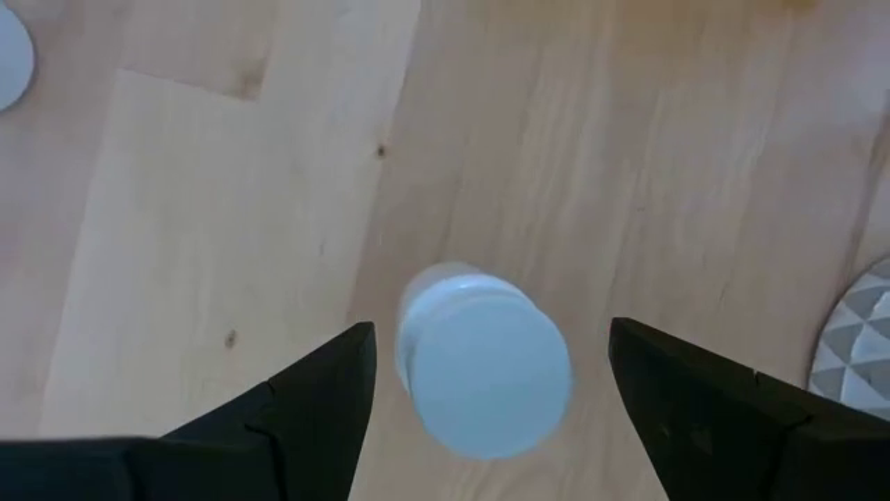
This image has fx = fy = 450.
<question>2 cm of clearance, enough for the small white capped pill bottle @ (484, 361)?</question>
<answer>No</answer>
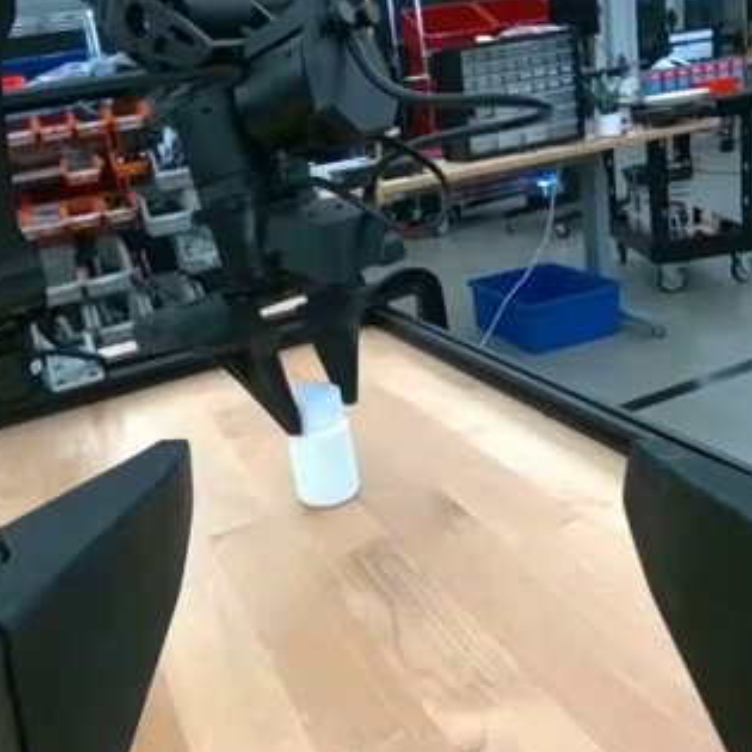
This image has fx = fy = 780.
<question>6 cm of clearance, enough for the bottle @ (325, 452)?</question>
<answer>Yes</answer>
